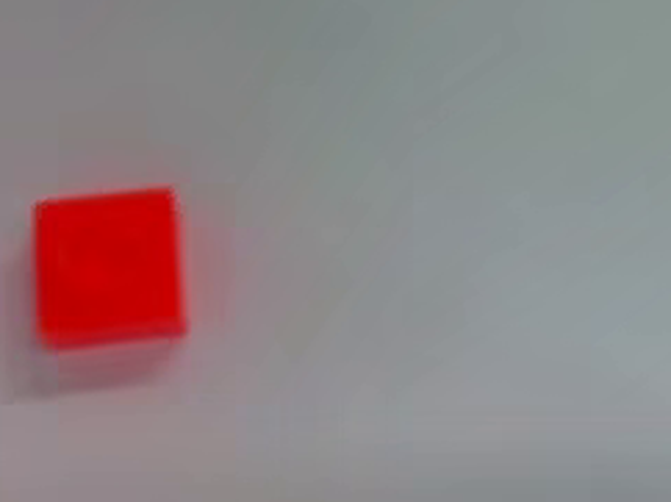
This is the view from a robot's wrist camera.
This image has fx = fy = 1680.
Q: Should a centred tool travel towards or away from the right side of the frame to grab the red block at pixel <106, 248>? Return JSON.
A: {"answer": "away from"}
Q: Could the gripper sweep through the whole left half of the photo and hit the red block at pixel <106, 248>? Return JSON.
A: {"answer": "yes"}
